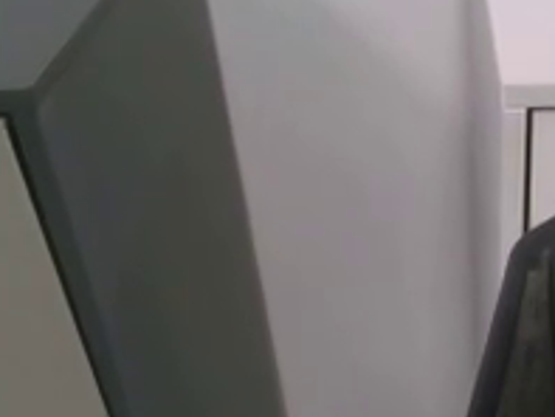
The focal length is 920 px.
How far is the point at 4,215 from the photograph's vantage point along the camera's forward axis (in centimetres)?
32.5

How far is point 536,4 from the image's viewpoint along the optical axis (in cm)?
33.7

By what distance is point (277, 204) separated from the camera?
593mm

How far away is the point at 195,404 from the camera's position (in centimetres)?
45.9

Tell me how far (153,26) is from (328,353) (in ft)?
1.009

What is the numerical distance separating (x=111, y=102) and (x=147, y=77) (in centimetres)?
4.7

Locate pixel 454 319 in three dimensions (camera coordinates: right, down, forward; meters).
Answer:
(0.123, 0.077, 0.631)

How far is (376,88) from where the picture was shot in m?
0.540

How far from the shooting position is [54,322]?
350 millimetres

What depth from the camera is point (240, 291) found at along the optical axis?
0.564 metres

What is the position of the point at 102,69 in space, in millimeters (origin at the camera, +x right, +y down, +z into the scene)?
(-60, -50, 365)

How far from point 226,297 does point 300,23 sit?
0.156 meters

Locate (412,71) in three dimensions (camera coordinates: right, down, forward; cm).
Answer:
(7.8, -7.8, 53.2)

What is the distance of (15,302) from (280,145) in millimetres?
252

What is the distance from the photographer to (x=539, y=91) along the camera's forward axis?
28.4cm

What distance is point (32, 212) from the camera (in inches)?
12.78
